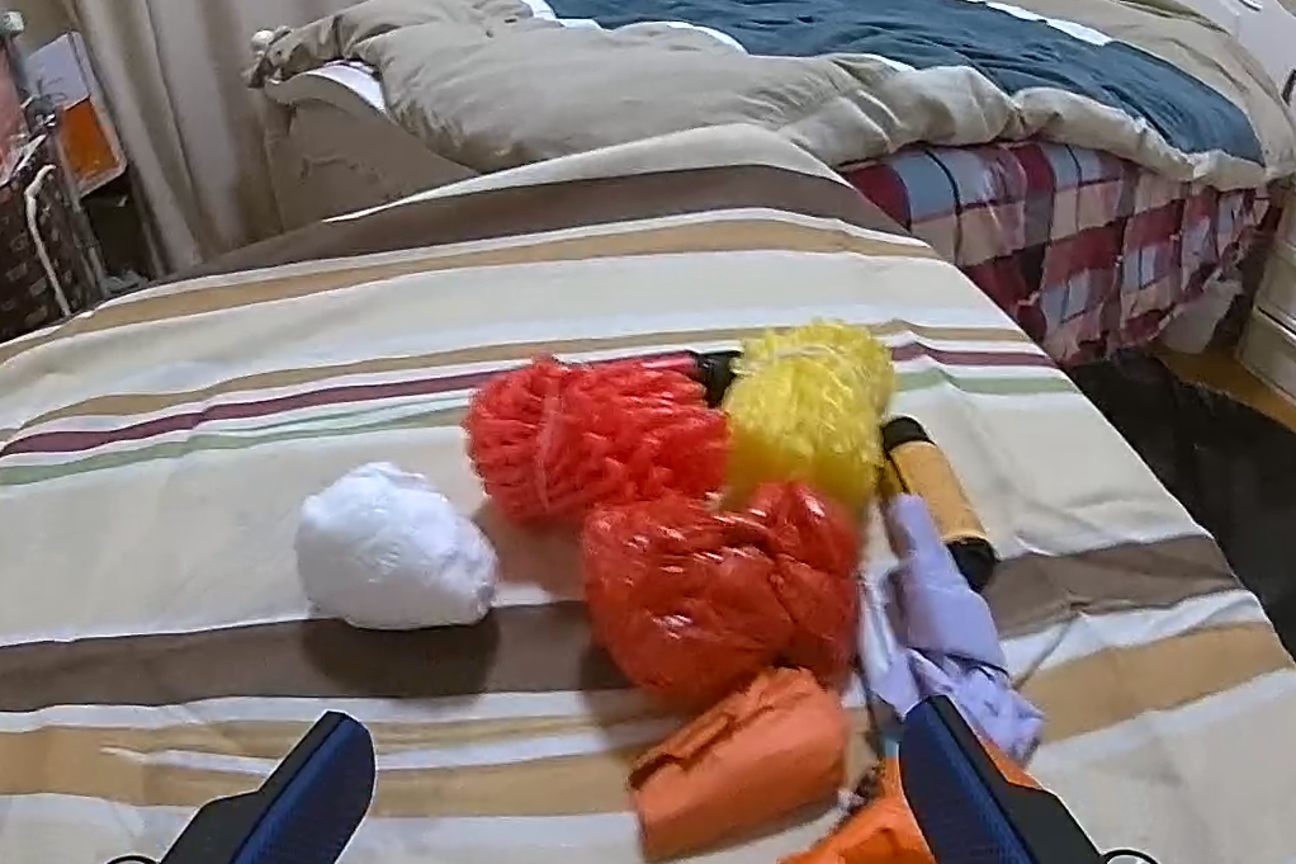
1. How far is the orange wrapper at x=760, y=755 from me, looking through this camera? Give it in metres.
0.167 m
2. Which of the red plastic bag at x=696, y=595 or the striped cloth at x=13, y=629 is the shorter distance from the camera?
The red plastic bag
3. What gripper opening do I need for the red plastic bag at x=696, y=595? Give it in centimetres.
4.2 cm
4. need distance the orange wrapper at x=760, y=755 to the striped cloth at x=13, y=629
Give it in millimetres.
254 mm
